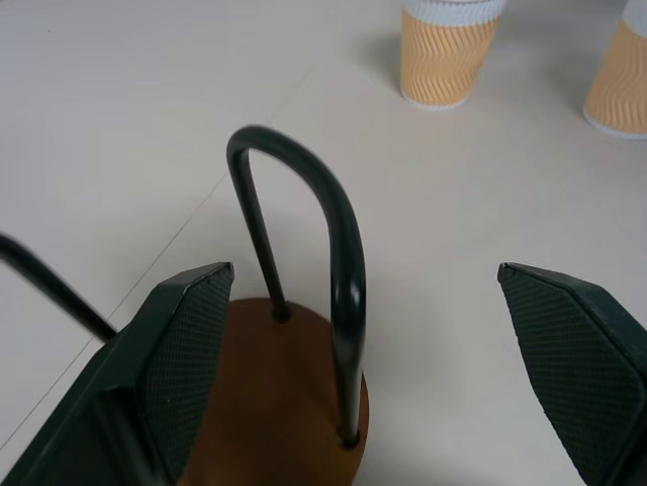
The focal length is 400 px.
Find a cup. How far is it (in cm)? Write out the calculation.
Pixel: (448, 35)
Edge pixels: (401, 55), (485, 55)
Apparent size = 485 - 401 = 84 px
Real size: about 5.8 cm
Distance from the camera = focal length * real size / apparent size = 400 * 5.8 / 84 = 27.6 cm
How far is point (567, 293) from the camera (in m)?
0.076
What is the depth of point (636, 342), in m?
0.063
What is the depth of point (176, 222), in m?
0.259
